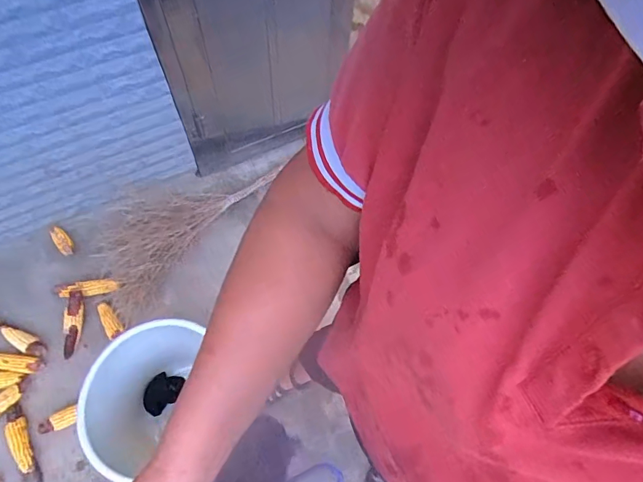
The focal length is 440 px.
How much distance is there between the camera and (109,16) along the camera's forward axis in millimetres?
889

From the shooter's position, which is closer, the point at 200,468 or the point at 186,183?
the point at 200,468

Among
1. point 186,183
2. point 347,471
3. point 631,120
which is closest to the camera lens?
point 631,120

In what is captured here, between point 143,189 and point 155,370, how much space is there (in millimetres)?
578

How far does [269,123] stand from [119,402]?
3.545 feet

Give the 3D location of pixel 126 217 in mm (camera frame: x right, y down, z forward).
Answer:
(-581, -69, 1299)

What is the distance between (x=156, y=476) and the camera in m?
0.290

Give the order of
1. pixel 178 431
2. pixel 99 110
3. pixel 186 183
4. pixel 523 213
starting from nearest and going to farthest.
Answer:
pixel 523 213
pixel 178 431
pixel 99 110
pixel 186 183

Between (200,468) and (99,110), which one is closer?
(200,468)

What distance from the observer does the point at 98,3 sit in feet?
2.844

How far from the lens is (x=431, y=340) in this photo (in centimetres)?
21.9

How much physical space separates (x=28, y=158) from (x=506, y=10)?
126.1 cm

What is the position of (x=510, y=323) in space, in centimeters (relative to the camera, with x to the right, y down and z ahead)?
(7.7, 3.4, 17.9)

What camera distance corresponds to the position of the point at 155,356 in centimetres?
114.8

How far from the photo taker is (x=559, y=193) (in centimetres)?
15.2

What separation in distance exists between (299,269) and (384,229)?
0.103 m

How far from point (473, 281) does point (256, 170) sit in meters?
1.425

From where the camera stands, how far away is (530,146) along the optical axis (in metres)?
0.160

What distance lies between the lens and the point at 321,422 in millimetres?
1262

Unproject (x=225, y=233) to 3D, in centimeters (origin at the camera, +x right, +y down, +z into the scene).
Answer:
(-31.9, -2.4, 145.0)

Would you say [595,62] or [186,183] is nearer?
[595,62]

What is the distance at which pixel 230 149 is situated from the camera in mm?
1534

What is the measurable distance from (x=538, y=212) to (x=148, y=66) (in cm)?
109.1
